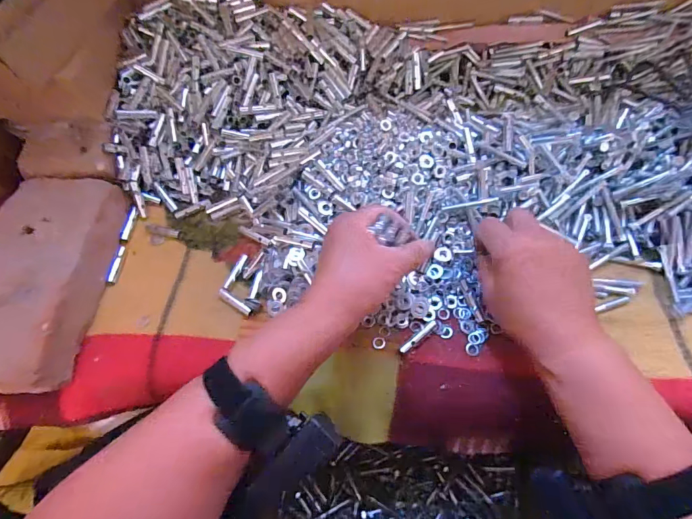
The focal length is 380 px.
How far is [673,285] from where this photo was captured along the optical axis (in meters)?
0.372

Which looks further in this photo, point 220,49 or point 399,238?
point 220,49

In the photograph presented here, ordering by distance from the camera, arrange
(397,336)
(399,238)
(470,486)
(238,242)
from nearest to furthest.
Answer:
(399,238) → (397,336) → (238,242) → (470,486)

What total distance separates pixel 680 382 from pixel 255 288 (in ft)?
1.343

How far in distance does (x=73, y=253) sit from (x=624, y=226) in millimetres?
574

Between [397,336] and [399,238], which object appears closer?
[399,238]

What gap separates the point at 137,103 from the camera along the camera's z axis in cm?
46.9

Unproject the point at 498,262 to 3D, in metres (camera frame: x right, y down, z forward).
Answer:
(0.124, 0.002, 0.308)

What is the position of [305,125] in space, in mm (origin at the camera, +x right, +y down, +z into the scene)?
(-50, -168, 475)

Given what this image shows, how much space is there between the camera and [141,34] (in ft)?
1.570

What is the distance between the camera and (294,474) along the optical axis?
0.559 meters

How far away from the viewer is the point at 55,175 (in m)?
0.438

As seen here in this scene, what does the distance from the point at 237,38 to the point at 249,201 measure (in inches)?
8.38

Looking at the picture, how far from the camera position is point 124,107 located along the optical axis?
0.464 metres

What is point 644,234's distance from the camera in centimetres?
39.0

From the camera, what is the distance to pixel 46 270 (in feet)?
1.249

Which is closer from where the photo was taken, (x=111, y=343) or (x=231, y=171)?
(x=111, y=343)

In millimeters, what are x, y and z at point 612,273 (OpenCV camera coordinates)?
(273, 14, 388)

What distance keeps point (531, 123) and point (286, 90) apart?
0.982ft

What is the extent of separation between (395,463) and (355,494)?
0.071 meters

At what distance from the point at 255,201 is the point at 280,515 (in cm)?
44.5

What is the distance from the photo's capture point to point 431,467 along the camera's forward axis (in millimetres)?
538

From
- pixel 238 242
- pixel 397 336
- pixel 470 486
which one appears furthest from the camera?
pixel 470 486
